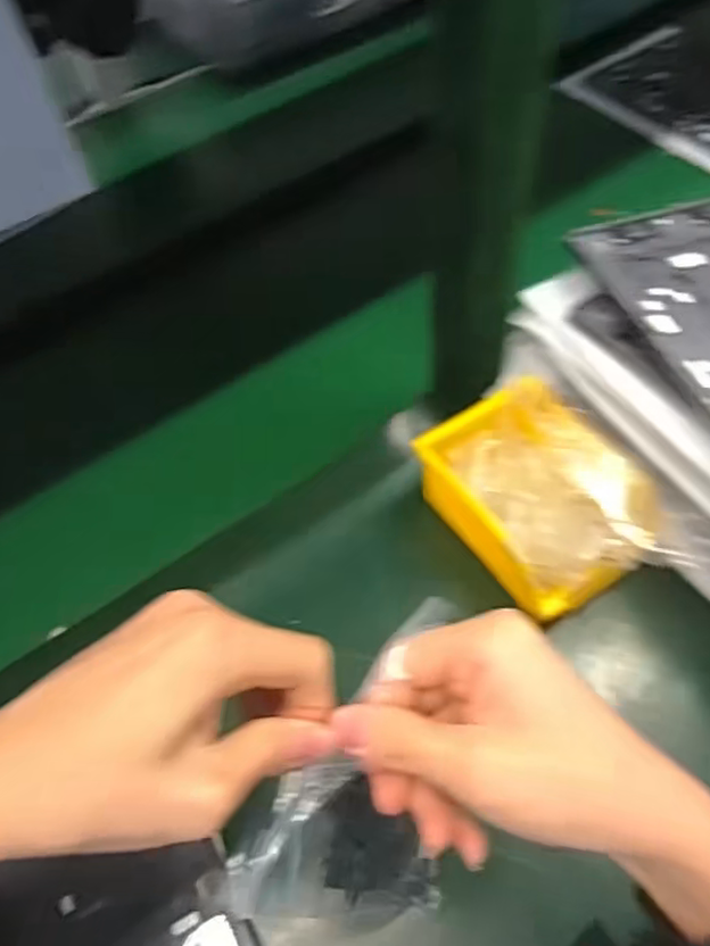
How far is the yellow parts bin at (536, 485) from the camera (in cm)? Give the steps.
Endpoints: (463, 410), (617, 581)
Physical span: about 15.6 cm
Span in pixels = sqrt((617 - 463)^2 + (581 - 410)^2) = 230 px
Focal length: about 720 px
Distance from the camera = focal length * physical span / span in pixels = 720 * 15.6 / 230 = 48.8 cm
